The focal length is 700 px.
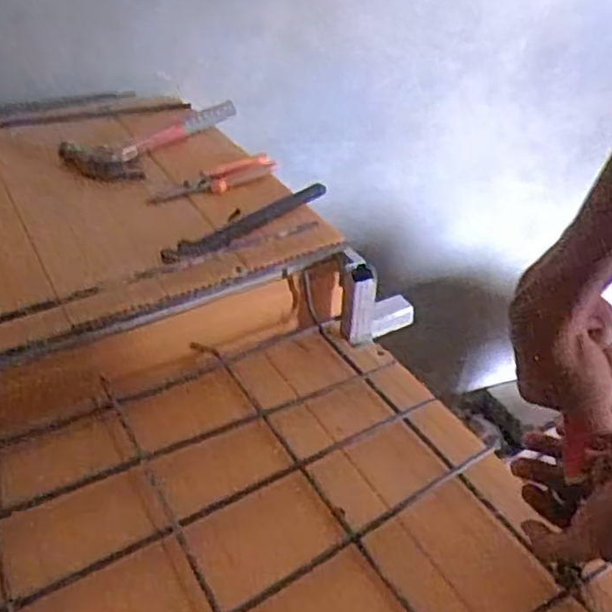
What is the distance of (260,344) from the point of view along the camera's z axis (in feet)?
2.702

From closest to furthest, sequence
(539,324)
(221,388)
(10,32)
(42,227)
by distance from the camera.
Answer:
(539,324)
(221,388)
(42,227)
(10,32)

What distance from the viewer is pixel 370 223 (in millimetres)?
1477

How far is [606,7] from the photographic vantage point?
1.280 m

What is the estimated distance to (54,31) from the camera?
121.4cm

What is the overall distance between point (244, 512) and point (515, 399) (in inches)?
51.61

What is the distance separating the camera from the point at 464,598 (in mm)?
565

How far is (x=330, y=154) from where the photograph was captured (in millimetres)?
1363

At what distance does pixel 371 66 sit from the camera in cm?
125.2

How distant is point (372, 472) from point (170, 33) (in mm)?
873

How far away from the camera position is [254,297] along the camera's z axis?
0.815 metres

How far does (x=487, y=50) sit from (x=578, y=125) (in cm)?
27.6

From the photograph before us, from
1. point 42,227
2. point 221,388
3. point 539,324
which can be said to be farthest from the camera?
point 42,227

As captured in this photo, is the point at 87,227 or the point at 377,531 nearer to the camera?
the point at 377,531

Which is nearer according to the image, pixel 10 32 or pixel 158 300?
pixel 158 300

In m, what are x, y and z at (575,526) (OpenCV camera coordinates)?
(0.200, 0.163, 0.515)

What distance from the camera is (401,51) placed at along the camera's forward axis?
1.241 m

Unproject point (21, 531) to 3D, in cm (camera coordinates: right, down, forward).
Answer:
(-25.3, 20.0, 62.4)

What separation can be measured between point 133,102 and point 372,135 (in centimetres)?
45.0

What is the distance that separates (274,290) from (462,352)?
101.6 cm

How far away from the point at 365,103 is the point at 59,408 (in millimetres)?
836

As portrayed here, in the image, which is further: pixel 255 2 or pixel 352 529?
pixel 255 2

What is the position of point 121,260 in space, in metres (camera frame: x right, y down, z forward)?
(-0.235, -0.059, 0.896)
